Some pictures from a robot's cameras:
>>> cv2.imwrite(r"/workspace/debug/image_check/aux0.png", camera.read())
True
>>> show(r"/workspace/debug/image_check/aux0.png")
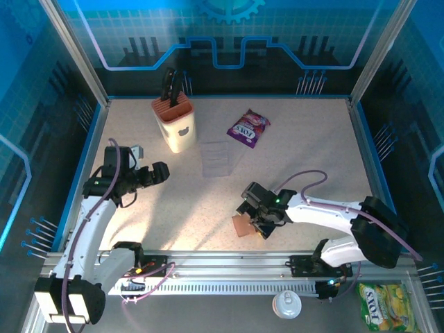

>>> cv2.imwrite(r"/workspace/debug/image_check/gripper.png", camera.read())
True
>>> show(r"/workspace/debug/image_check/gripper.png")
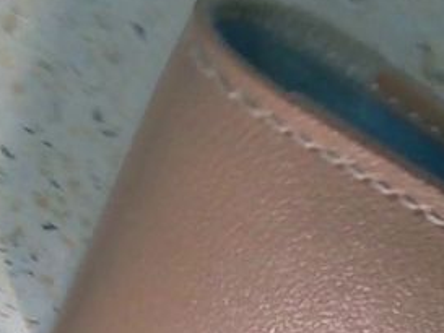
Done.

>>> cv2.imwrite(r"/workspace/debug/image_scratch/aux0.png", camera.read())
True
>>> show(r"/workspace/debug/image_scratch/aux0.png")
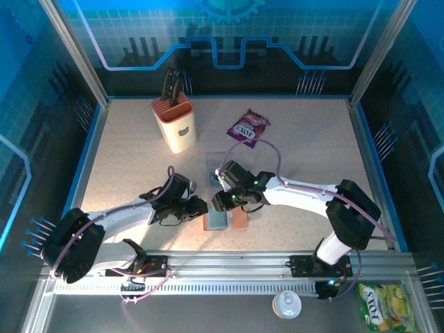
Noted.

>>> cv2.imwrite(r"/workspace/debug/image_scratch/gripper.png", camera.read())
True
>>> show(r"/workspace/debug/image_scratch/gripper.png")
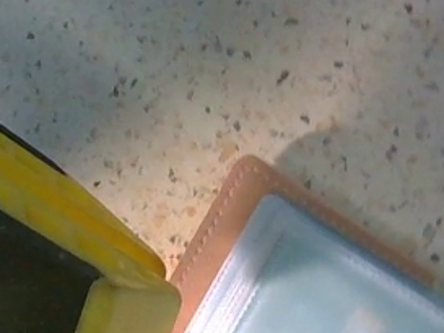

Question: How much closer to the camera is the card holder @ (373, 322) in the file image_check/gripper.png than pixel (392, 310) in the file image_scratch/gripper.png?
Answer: 2.7 inches

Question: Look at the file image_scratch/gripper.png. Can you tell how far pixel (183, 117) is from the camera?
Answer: around 7.2 inches

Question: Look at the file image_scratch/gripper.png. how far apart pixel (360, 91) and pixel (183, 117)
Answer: around 2.0 inches

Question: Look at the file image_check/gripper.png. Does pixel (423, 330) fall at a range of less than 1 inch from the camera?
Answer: no

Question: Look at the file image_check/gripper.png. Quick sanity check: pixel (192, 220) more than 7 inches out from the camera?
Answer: no

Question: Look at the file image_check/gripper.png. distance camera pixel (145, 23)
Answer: around 3.5 inches

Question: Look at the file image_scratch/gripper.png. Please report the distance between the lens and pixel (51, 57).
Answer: around 8.1 inches

